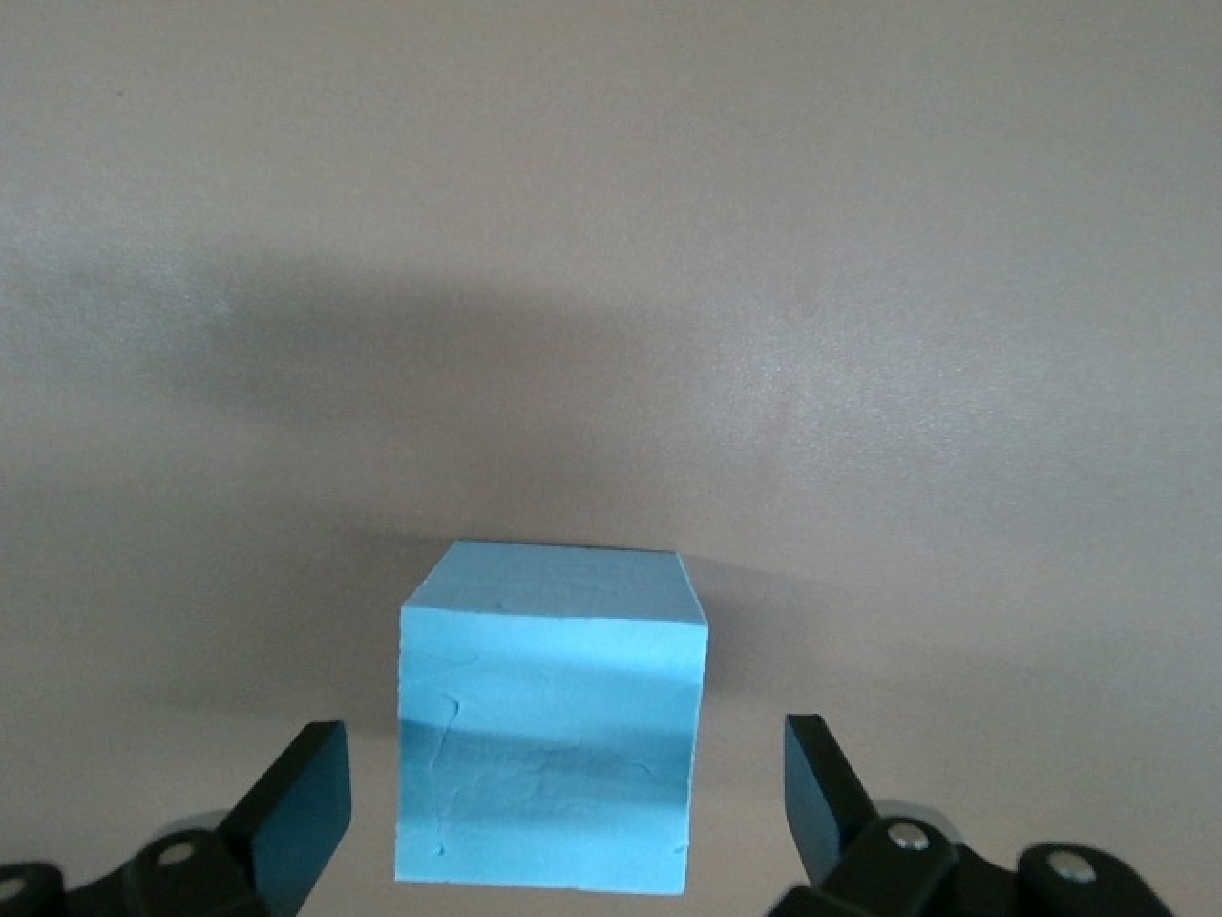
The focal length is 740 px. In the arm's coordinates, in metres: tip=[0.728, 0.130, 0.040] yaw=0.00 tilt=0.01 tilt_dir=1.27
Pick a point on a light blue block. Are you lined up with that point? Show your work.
Light blue block: pixel (554, 660)
Where the gripper would land: (567, 730)
Offset right in the image ≈ -0.001 m
Offset up in the image ≈ 0.022 m
Image right, in the arm's axes = (cos(yaw), sin(yaw)) = (cos(0.00), sin(0.00)) = (1.000, 0.000)
Image up, in the arm's axes = (-sin(yaw), cos(yaw)) = (0.000, 1.000)
Move = offset right × image right + offset up × image up = -0.001 × (1.000, 0.000) + 0.022 × (0.000, 1.000) = (-0.001, 0.022) m
New position = tip + move = (0.728, 0.130) + (-0.001, 0.022) = (0.727, 0.152) m
Length of the move = √((-0.001)² + 0.022²) = 0.022 m
Lined up (within 0.02 m)? 0.022 ≥ 0.02, so no
